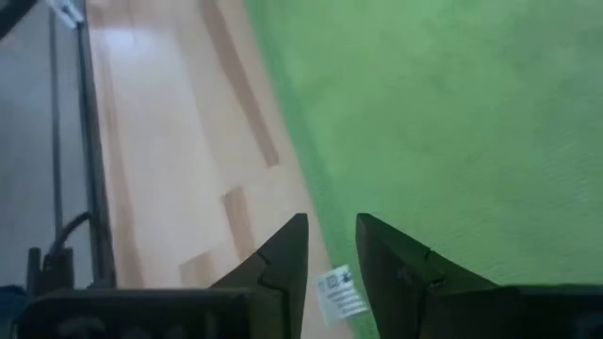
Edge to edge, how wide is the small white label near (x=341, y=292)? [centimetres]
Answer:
~2.0 cm
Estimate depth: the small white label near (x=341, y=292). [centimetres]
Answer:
~14.4 cm
